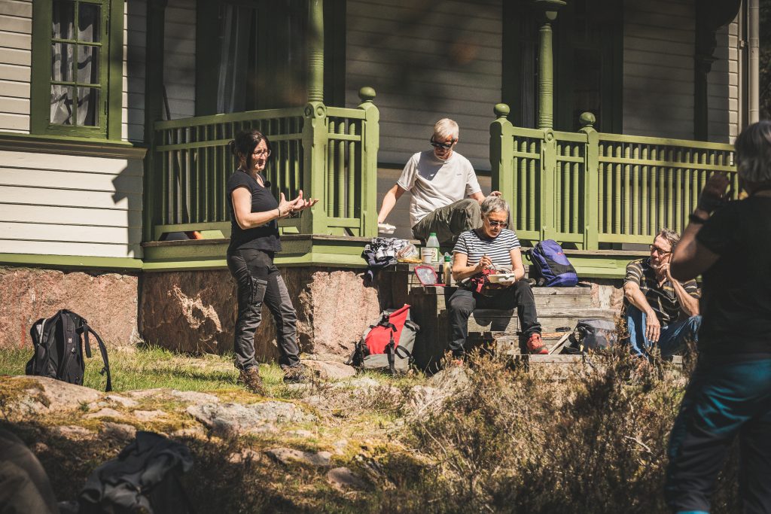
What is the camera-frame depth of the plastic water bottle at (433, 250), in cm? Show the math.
Edges: (432, 232), (432, 264)
Physical size across the line of sight ≈ 29.4 cm
Apparent size = 264 - 232 = 32 px
Focal length ≈ 2140 px
Depth = focal length * physical size / apparent size = 2140 * 29.4 / 32 = 1966.1 cm
